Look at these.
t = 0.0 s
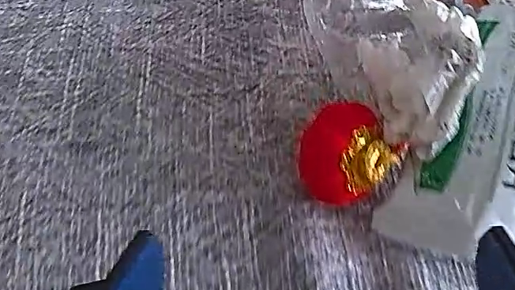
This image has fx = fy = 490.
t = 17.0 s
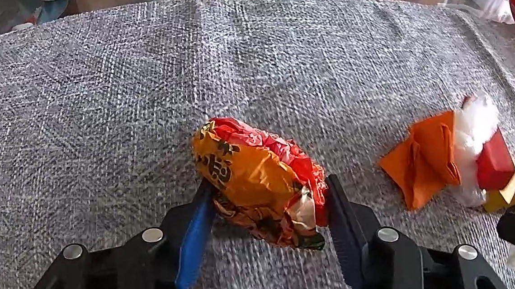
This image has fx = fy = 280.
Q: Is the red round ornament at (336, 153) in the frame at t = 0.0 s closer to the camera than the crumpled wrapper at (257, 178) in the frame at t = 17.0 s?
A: No
